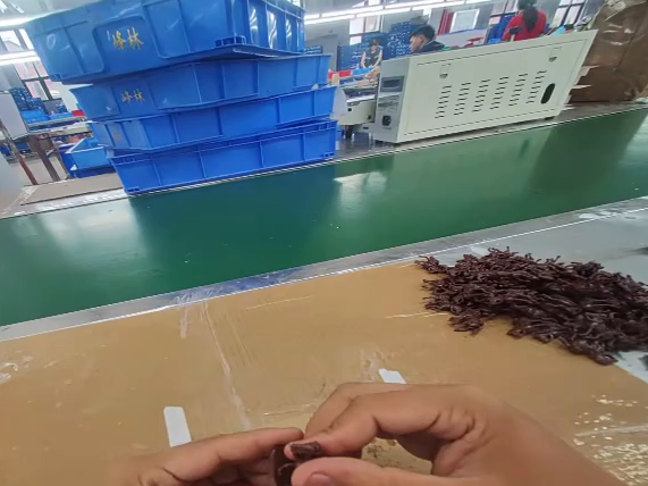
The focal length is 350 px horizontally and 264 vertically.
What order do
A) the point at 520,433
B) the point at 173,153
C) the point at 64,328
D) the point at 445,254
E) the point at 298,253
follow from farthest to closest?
1. the point at 298,253
2. the point at 173,153
3. the point at 445,254
4. the point at 64,328
5. the point at 520,433

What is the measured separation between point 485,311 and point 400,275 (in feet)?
0.34

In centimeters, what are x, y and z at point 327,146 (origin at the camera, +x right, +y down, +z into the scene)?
(-0.5, -33.8, 109.3)

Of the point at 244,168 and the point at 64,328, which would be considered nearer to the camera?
the point at 64,328

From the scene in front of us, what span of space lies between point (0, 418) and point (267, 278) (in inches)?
13.13

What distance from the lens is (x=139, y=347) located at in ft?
1.02

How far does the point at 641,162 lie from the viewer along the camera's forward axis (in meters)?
1.52

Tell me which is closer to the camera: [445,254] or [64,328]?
[64,328]

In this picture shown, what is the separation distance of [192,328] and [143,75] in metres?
0.70

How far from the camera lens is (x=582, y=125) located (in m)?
1.51

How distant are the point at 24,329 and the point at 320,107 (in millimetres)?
1027

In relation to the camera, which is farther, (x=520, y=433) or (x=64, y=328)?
(x=64, y=328)

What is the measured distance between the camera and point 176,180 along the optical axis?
2.998 ft

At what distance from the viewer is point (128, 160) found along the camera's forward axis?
82.9 centimetres

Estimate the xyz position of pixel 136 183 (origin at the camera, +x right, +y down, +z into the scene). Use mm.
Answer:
(-469, -205, 865)

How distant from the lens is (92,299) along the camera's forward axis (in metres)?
1.23

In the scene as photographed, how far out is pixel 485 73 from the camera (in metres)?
1.23

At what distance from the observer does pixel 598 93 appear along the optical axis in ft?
5.56

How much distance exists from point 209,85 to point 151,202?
1.646 feet

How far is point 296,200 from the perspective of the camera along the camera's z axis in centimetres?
123.9

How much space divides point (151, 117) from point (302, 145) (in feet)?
1.33

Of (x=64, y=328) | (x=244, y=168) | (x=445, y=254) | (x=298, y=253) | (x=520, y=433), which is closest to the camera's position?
(x=520, y=433)

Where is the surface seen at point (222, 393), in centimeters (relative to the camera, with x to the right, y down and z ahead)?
(-8.0, 16.3, 25.9)
